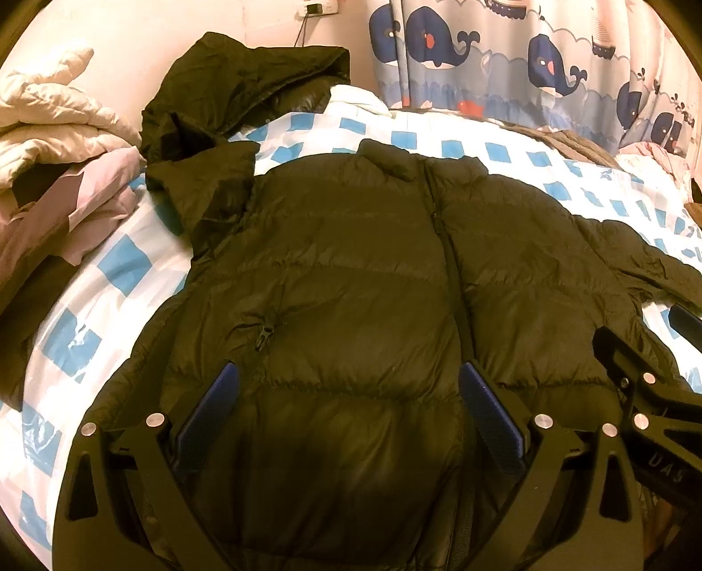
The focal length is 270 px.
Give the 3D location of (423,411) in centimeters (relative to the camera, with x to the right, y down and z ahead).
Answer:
(4.8, 8.3, 16.2)

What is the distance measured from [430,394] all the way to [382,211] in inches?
9.60

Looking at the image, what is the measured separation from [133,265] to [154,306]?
6.3cm

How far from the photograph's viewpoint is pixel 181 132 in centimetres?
31.6

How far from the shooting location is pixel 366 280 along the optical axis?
0.231 metres

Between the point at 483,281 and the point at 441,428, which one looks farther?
the point at 483,281

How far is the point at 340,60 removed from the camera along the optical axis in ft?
1.943

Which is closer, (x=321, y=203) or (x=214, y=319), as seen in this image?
(x=214, y=319)

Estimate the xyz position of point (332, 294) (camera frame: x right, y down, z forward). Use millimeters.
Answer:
(-15, 7, 218)

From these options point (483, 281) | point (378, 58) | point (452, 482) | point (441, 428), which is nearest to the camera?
point (452, 482)

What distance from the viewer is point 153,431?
57mm

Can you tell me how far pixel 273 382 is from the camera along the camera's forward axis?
17.1 cm

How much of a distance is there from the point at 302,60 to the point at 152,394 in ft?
2.620

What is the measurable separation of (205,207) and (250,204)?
0.096 meters

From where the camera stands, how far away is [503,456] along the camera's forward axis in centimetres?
6.5

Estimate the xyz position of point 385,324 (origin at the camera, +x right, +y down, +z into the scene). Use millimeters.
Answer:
(25, 29, 197)

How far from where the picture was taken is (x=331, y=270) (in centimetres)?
23.8

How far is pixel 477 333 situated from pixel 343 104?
2.030 feet

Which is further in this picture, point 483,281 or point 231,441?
point 483,281

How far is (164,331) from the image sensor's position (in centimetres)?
18.9

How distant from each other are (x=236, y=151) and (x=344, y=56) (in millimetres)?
565

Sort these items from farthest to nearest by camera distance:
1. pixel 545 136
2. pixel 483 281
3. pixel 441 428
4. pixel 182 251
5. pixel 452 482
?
pixel 545 136 > pixel 182 251 > pixel 483 281 > pixel 441 428 > pixel 452 482

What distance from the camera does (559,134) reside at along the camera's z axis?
573mm
